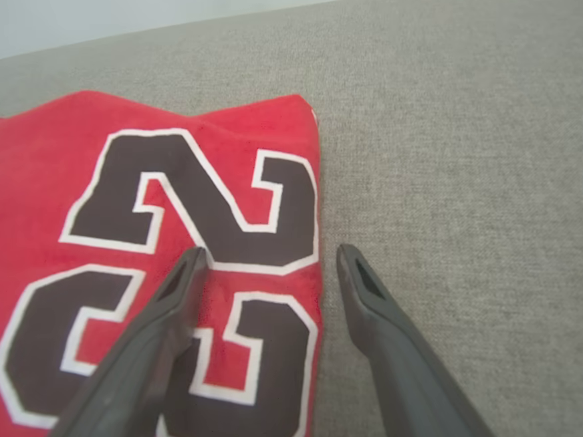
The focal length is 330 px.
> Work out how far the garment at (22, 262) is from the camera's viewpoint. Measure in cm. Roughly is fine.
10 cm
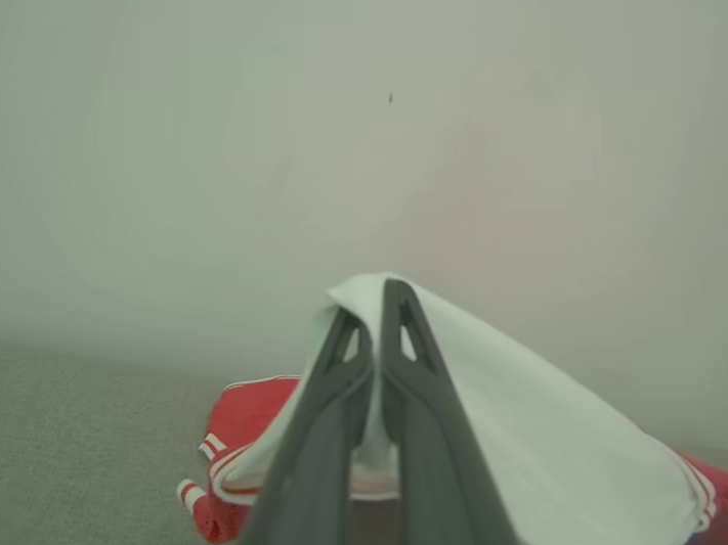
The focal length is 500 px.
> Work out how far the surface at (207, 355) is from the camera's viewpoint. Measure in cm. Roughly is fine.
58 cm
